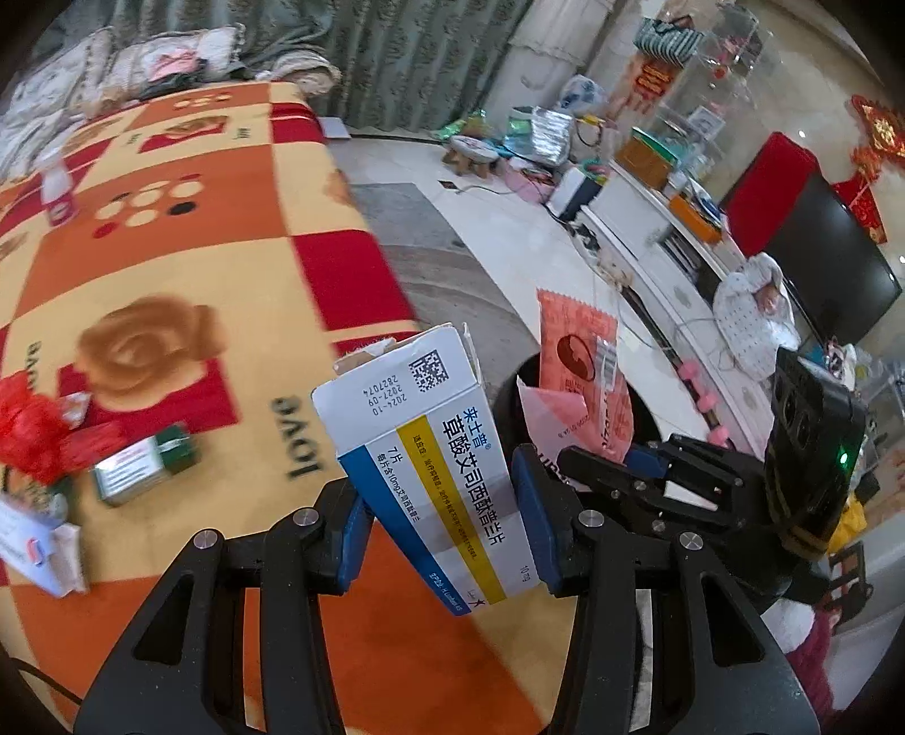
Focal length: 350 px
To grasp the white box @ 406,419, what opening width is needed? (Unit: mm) around 40 millimetres
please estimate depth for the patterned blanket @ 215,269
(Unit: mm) around 247 millimetres
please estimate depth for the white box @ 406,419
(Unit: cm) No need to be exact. around 8 centimetres
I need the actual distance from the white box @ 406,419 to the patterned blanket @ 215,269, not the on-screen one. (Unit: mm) around 272 millimetres
